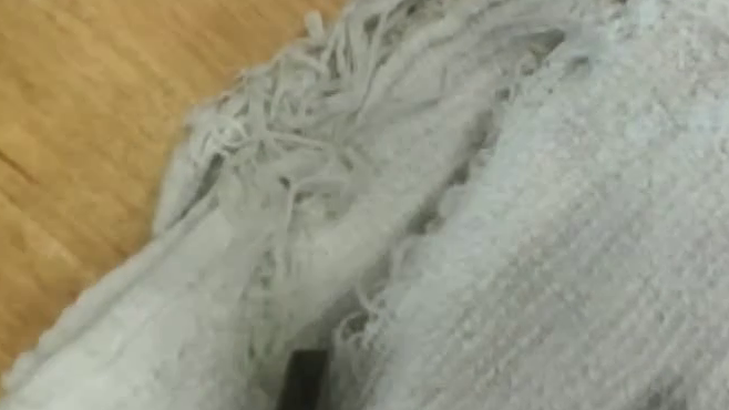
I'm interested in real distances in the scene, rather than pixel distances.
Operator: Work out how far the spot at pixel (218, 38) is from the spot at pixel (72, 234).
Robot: 57 millimeters
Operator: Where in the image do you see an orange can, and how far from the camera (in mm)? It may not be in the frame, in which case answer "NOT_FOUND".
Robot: NOT_FOUND
